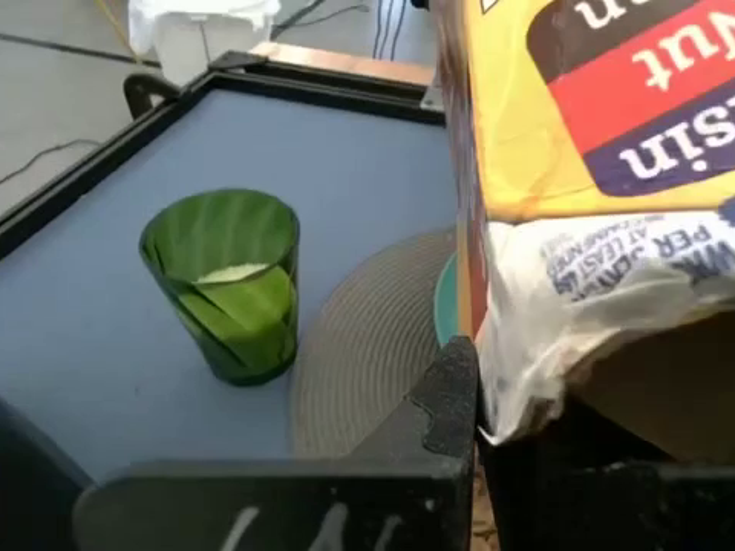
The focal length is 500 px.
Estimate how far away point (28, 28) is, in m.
2.88
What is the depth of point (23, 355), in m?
0.34
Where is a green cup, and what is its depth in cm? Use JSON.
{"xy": [225, 283], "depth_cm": 27.4}
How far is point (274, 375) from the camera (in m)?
0.35
